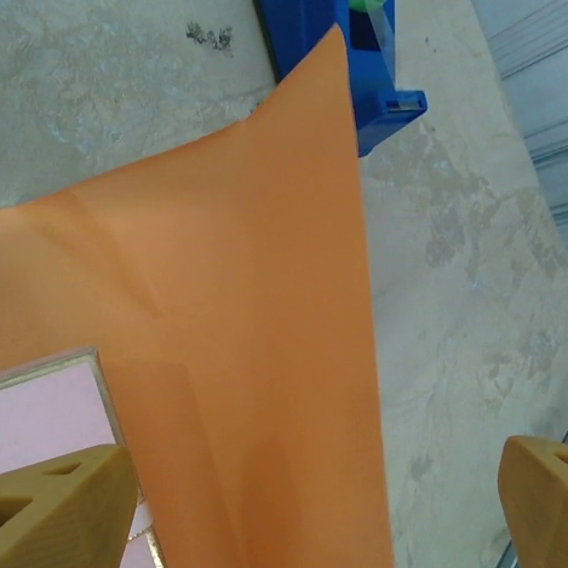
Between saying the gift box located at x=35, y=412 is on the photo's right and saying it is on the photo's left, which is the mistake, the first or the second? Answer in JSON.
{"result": "the first"}
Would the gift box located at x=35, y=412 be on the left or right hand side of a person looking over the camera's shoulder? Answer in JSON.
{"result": "left"}
